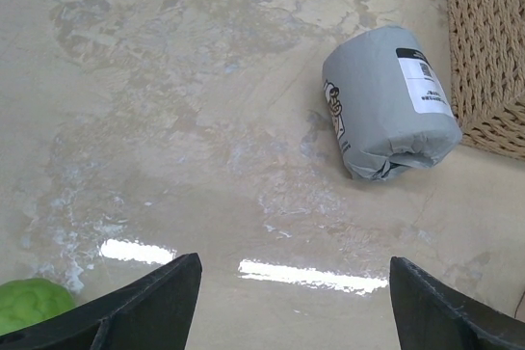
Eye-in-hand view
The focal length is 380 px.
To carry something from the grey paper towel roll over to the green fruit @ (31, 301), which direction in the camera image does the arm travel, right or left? left
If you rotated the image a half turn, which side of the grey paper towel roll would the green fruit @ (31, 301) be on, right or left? right
